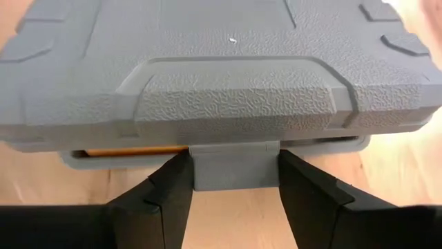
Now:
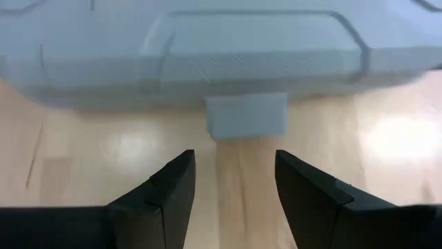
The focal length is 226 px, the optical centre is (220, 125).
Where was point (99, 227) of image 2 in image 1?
on the gripper
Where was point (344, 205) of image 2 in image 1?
on the gripper
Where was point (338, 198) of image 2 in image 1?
on the gripper
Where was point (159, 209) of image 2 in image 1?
on the gripper
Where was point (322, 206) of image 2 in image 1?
on the gripper
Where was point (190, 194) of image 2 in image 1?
on the gripper
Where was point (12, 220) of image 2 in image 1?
on the gripper
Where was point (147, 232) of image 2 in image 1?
on the gripper
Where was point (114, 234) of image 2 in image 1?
on the gripper
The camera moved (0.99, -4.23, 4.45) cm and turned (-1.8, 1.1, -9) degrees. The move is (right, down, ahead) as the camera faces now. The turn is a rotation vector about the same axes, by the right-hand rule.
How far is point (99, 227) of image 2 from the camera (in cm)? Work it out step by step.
Same point in image 1: it moves with the camera, so can't triangulate
Estimated depth ~ 3.6 cm
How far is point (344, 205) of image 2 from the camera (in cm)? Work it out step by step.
Same point in image 1: it moves with the camera, so can't triangulate
Estimated depth ~ 5.9 cm
